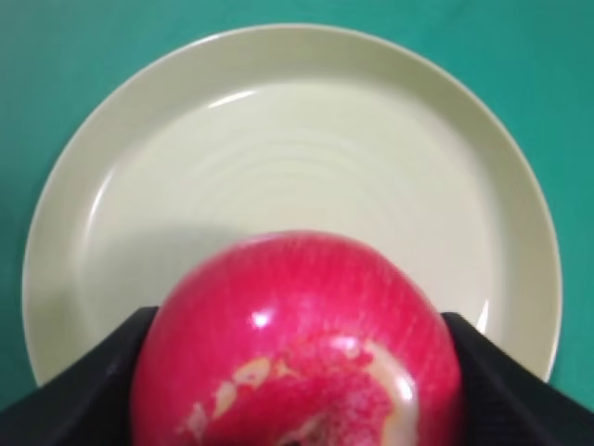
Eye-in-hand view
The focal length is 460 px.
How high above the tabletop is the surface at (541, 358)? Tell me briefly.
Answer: Measured up from the tabletop, the surface at (541, 358) is at 1.5 centimetres.
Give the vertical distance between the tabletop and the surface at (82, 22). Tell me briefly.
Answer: The surface at (82, 22) is 0.0 centimetres above the tabletop.
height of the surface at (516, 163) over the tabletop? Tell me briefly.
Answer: Relative to the tabletop, the height of the surface at (516, 163) is 1.5 centimetres.
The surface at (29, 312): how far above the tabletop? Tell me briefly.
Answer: Measured up from the tabletop, the surface at (29, 312) is at 1.5 centimetres.
